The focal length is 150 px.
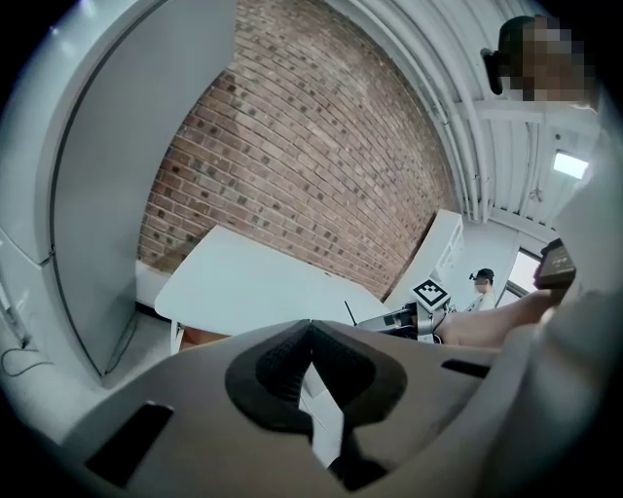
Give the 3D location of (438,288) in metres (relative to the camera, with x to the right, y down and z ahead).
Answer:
(0.251, 0.076, 0.227)

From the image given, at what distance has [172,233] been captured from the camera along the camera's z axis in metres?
0.60

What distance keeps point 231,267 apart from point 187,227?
0.45m

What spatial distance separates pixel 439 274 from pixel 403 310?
179.3cm

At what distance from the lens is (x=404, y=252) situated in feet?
4.64

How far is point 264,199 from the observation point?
0.73 meters

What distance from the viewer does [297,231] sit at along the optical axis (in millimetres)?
869

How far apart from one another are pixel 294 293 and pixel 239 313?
253 mm

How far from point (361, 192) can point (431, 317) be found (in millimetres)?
907

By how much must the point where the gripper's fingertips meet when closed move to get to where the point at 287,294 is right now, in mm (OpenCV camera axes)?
(-82, 102, 383)

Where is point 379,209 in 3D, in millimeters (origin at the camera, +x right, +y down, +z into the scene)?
(537, -308, 1048)

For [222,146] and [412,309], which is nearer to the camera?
[412,309]

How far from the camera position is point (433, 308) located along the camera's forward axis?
0.655 ft

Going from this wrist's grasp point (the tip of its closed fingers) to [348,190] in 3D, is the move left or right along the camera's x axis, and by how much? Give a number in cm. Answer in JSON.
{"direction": "right", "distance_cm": 24.0}

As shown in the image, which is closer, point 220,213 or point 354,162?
point 220,213

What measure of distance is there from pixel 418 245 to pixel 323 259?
1.26 metres

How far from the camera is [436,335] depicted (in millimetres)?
187

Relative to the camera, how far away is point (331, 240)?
987mm

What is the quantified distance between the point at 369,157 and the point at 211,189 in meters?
0.96

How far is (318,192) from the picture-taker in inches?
32.36

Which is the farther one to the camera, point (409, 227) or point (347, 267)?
point (409, 227)

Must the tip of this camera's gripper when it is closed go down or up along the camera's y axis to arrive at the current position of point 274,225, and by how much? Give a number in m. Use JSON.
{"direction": "up", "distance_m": 0.190}

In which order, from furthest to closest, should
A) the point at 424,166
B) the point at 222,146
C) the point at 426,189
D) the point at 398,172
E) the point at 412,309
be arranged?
the point at 426,189 → the point at 424,166 → the point at 398,172 → the point at 222,146 → the point at 412,309

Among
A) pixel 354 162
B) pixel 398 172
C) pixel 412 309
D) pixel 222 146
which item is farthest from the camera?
pixel 398 172

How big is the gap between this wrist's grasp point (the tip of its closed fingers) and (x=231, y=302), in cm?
28.0

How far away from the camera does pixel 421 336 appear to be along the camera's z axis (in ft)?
0.63

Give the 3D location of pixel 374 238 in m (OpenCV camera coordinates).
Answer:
(0.533, -0.089, 1.145)
